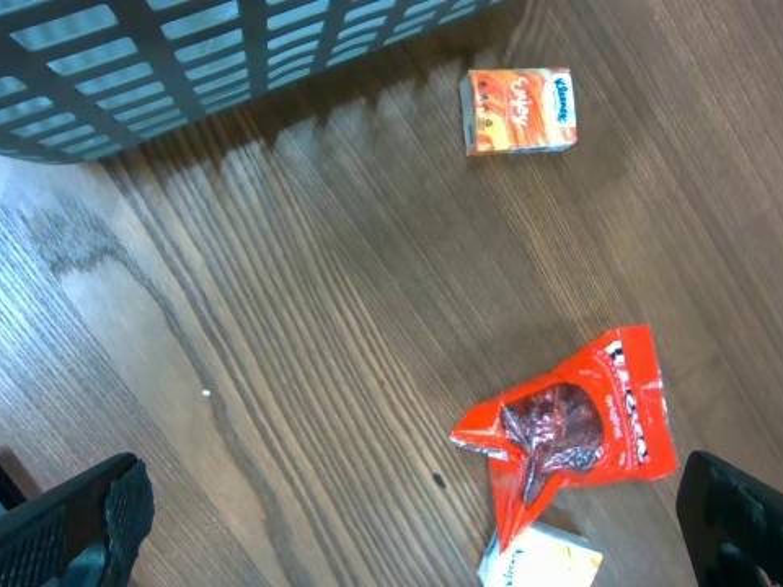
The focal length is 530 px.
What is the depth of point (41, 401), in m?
0.32
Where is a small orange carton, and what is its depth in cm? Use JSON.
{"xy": [517, 100], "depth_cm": 35.0}
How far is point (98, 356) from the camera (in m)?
0.32
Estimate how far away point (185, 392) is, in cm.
33.4
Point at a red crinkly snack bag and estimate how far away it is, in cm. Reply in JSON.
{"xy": [571, 431], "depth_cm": 34.3}
